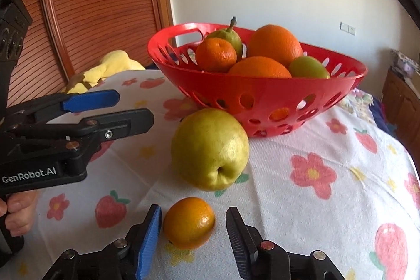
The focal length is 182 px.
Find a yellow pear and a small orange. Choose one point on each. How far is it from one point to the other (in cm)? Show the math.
Yellow pear: pixel (209, 147), depth ≈ 11.1 cm
Small orange: pixel (189, 222), depth ≈ 10.5 cm
Offset in the image plane ≈ 4.7 cm
Depth offset = 11.1 - 10.5 = 0.6 cm
Straight-line distance = sqrt(offset in the image plane^2 + depth offset^2) = sqrt(4.7^2 + 0.6^2) = 4.7 cm
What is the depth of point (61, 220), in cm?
13.7
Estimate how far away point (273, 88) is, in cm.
9.4
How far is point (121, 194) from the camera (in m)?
0.154
